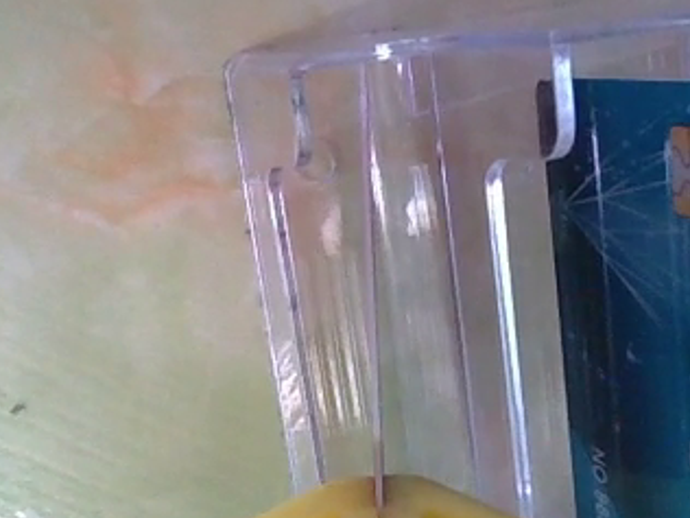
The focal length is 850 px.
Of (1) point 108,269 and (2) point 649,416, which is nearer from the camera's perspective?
(2) point 649,416

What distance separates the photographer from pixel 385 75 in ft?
0.449

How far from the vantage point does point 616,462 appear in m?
0.115

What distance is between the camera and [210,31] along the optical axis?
0.129 m

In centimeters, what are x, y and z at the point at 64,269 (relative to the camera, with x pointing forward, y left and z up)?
(13.4, 4.4, -0.2)

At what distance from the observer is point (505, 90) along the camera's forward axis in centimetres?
14.1

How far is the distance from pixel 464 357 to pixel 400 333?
1.2 centimetres

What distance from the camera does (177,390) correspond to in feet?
0.471

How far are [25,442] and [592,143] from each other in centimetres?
10.0

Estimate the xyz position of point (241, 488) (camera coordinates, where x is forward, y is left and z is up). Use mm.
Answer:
(151, 18, -39)

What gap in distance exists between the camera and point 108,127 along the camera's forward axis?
13.0 centimetres

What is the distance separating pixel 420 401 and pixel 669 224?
2.59 inches

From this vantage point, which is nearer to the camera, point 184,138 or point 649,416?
point 649,416

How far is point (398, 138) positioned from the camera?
14.0 cm

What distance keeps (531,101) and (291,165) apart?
4.2 centimetres

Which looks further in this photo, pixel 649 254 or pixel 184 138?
pixel 184 138

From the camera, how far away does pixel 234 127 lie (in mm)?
134

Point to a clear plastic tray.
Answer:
(381, 208)
